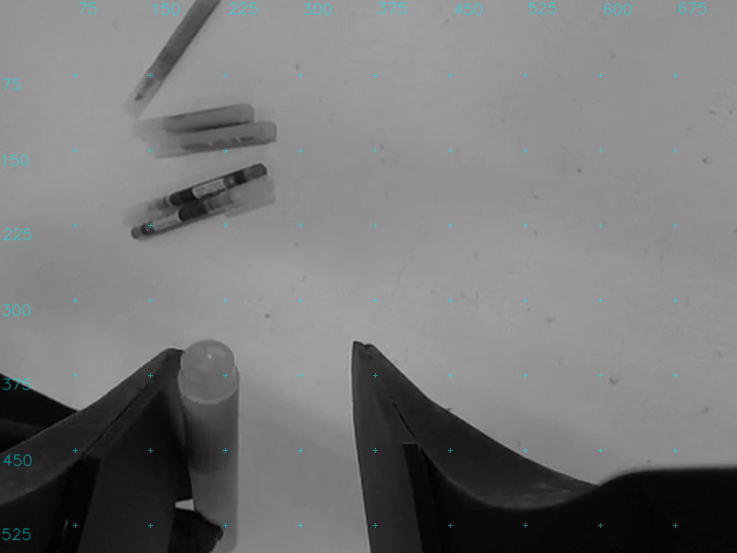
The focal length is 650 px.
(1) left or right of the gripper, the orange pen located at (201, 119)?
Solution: left
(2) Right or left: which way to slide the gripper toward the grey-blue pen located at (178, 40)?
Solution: left
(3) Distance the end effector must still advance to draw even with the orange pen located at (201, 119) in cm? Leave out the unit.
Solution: 26.3
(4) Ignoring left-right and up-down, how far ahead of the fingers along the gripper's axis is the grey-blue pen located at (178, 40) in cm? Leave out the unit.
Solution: 32.2
